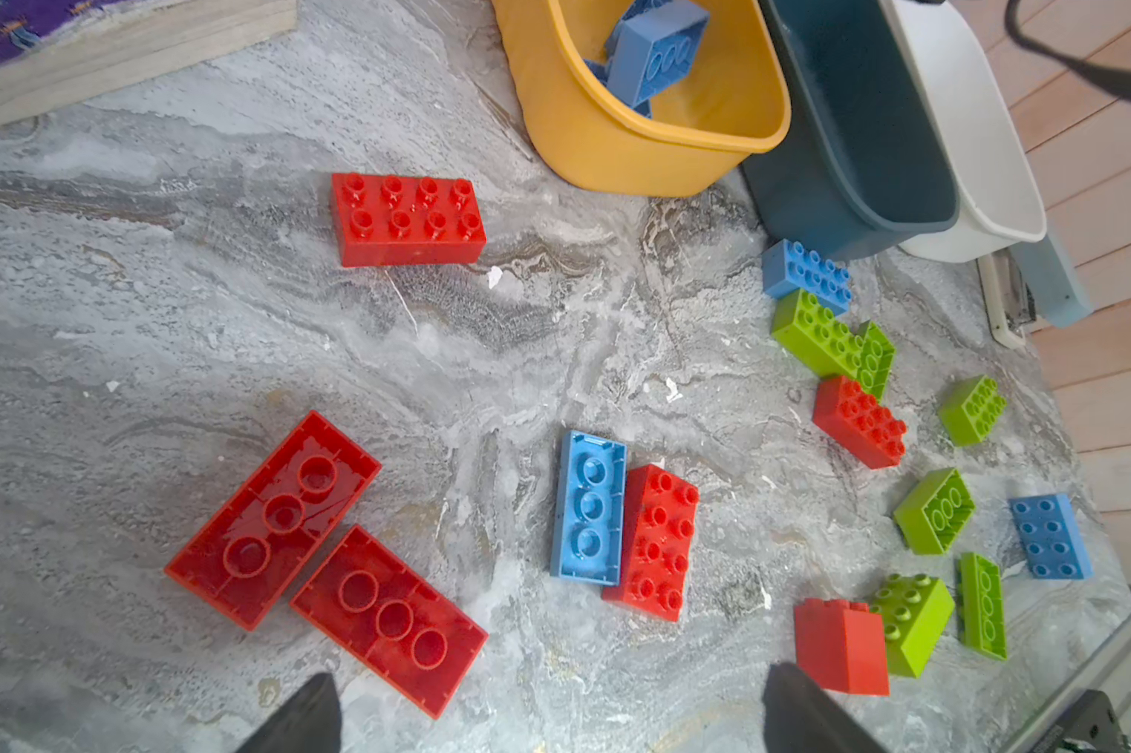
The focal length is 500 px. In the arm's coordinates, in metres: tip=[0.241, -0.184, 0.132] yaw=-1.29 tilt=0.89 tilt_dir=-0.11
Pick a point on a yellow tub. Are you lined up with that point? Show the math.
Yellow tub: pixel (579, 148)
Where the gripper would land, going straight down: (427, 650)
Offset right in the picture ≈ 0.057 m
Offset up in the picture ≈ 0.223 m
Picture right, in the arm's axes = (cos(yaw), sin(yaw)) = (cos(-1.29), sin(-1.29)) = (0.277, -0.961)
Picture up, in the arm's axes = (-sin(yaw), cos(yaw)) = (0.961, 0.277)
Move = offset right × picture right + offset up × picture up = 0.057 × (0.277, -0.961) + 0.223 × (0.961, 0.277) = (0.230, 0.007) m
Target = tip + move = (0.241, -0.184) + (0.230, 0.007) = (0.471, -0.177) m
Length of the move = √(0.230² + 0.007²) = 0.230 m
Lined up (within 0.02 m)? 0.230 ≥ 0.02, so no
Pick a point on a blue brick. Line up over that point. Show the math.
Blue brick: pixel (594, 460)
Where the gripper would land, going straight down: (427, 650)
Offset right in the picture ≈ 0.078 m
Offset up in the picture ≈ 0.076 m
Picture right, in the arm's axes = (cos(yaw), sin(yaw)) = (cos(-1.29), sin(-1.29)) = (0.277, -0.961)
Picture up, in the arm's axes = (-sin(yaw), cos(yaw)) = (0.961, 0.277)
Move = offset right × picture right + offset up × picture up = 0.078 × (0.277, -0.961) + 0.076 × (0.961, 0.277) = (0.095, -0.054) m
Target = tip + move = (0.241, -0.184) + (0.095, -0.054) = (0.336, -0.238) m
Length of the move = √(0.095² + (-0.054)²) = 0.109 m
Lined up before moving (within 0.02 m)? 0.109 ≥ 0.02, so no
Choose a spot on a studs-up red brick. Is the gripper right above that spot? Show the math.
Studs-up red brick: pixel (406, 219)
Where the gripper would land, going straight down: (427, 650)
Offset right in the picture ≈ -0.024 m
Offset up in the picture ≈ 0.163 m
Picture right, in the arm's axes = (cos(yaw), sin(yaw)) = (cos(-1.29), sin(-1.29)) = (0.277, -0.961)
Picture up, in the arm's axes = (-sin(yaw), cos(yaw)) = (0.961, 0.277)
Move = offset right × picture right + offset up × picture up = -0.024 × (0.277, -0.961) + 0.163 × (0.961, 0.277) = (0.150, 0.068) m
Target = tip + move = (0.241, -0.184) + (0.150, 0.068) = (0.391, -0.116) m
Length of the move = √(0.150² + 0.068²) = 0.165 m
Lined up (within 0.02 m)? 0.165 ≥ 0.02, so no
